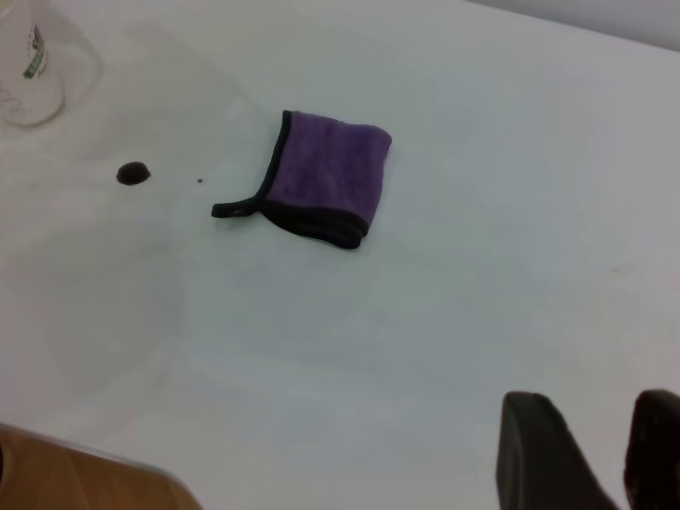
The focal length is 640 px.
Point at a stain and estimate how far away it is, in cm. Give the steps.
Location: (133, 173)
Edge pixels: (117, 173), (150, 173)
Size in pixels = 150 - 117 = 33 px
True size ≈ 2.8 cm
Distance from the camera = focal length · true size / size in pixels = 640 · 2.8 / 33 = 54.3 cm
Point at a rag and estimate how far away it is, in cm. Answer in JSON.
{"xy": [324, 175], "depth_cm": 57.5}
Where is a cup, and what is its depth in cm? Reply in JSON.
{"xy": [33, 65], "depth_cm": 53.8}
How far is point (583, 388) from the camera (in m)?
0.50
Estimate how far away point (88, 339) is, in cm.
49.0
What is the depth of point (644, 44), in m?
0.75
